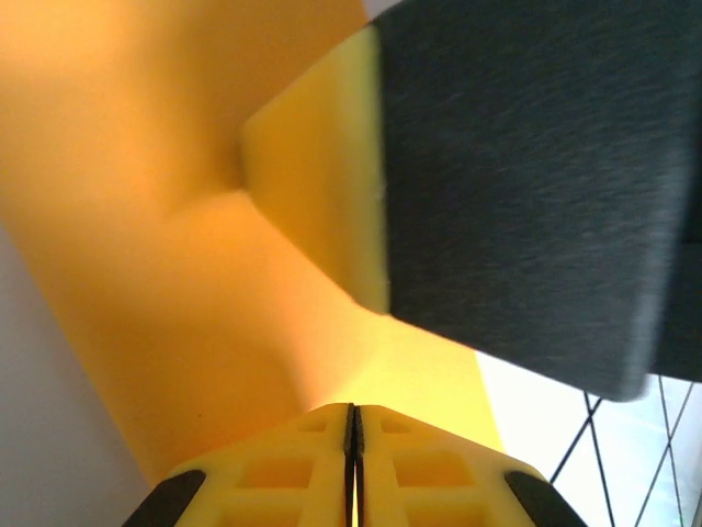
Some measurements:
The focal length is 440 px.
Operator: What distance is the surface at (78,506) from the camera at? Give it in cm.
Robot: 7.2
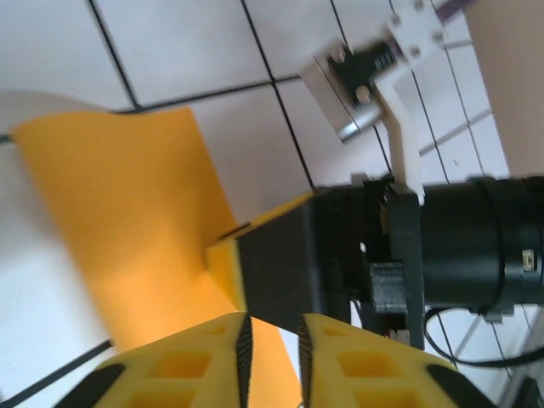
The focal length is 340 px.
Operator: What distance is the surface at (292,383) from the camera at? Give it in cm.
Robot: 21.2
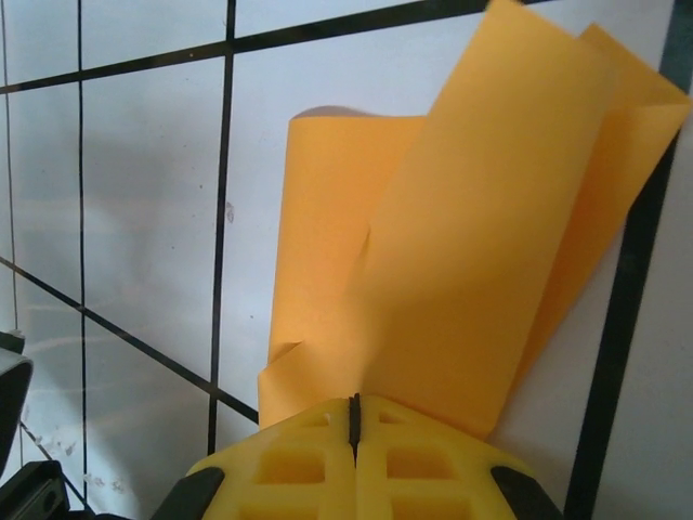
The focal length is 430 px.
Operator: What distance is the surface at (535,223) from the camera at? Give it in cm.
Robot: 6.6
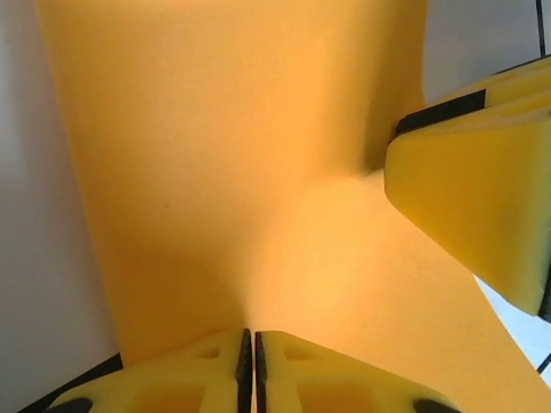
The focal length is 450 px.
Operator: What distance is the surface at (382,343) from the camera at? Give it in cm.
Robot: 12.4
